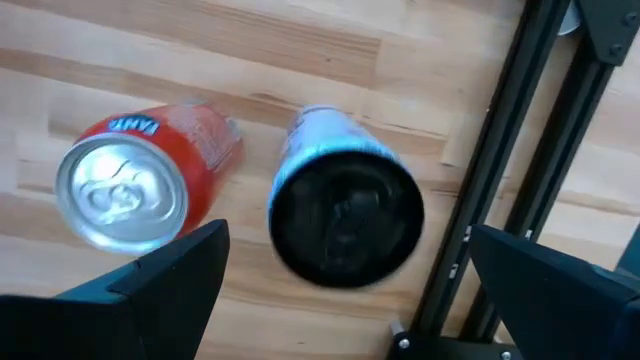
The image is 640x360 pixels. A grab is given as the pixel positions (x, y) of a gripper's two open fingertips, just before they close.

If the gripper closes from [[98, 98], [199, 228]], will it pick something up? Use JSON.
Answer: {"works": true}

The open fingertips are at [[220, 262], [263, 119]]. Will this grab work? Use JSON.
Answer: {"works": false, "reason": "slips"}

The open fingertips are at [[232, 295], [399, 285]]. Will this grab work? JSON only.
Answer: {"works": false, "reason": "misses"}

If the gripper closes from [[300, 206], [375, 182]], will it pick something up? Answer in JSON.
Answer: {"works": false, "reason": "too_narrow"}

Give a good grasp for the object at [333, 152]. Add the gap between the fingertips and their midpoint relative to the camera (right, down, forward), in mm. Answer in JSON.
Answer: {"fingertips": [[252, 225], [425, 163]], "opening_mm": 78, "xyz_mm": [6, 6, 138]}

